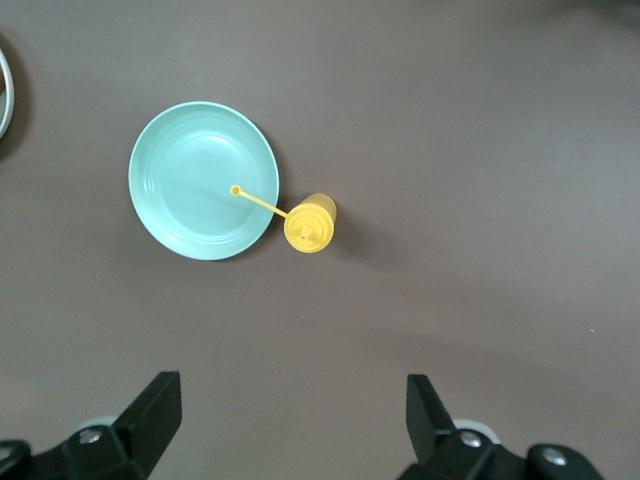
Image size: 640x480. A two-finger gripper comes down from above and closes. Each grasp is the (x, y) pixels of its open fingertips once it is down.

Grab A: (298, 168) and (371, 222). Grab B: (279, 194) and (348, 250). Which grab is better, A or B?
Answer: B

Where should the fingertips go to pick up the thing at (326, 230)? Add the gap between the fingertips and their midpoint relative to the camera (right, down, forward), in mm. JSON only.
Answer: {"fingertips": [[283, 204], [333, 253]], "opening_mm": 67, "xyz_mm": [-13, -12, 373]}

